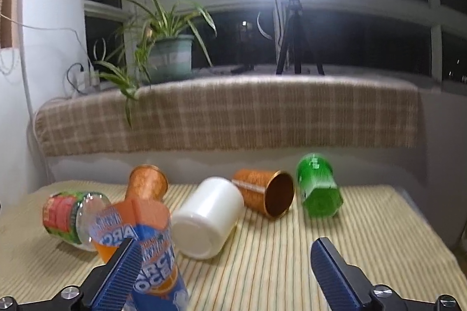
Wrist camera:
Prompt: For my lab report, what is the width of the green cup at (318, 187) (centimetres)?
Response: I'd say 5.7 centimetres.

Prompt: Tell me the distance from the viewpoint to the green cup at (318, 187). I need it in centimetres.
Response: Its depth is about 34.1 centimetres.

